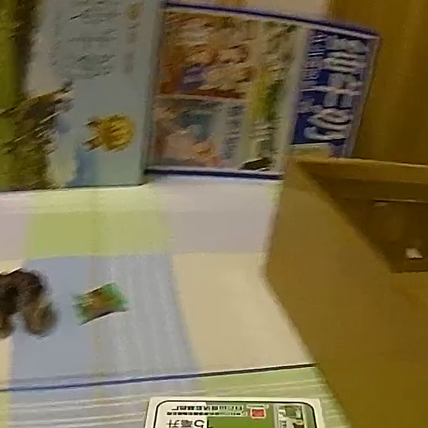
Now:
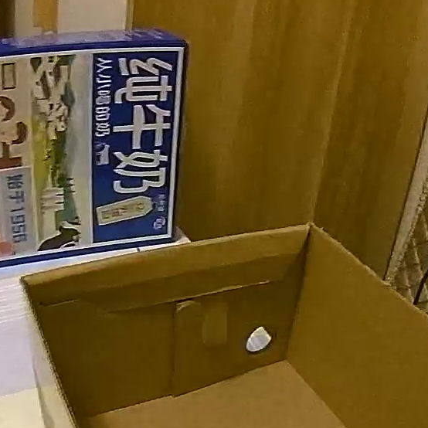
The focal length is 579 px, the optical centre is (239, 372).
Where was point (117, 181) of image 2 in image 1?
[309, 128]
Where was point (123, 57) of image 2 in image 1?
[332, 35]
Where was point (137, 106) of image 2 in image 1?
[336, 74]
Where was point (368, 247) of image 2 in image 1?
out of view
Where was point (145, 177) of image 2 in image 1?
[332, 129]
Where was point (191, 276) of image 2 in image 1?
[389, 185]
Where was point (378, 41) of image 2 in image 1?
out of view
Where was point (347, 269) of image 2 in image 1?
out of view
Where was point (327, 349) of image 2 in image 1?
out of view
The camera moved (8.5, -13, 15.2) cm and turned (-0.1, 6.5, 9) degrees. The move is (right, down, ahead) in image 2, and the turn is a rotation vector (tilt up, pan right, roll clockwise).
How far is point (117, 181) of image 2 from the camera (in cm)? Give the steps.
Match in image 1: (309, 128)
Lens distortion: too large to triangulate
Depth ≈ 54.6 cm
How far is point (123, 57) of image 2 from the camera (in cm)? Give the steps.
Match in image 1: (332, 35)
Lens distortion: too large to triangulate
Depth ≈ 46.6 cm
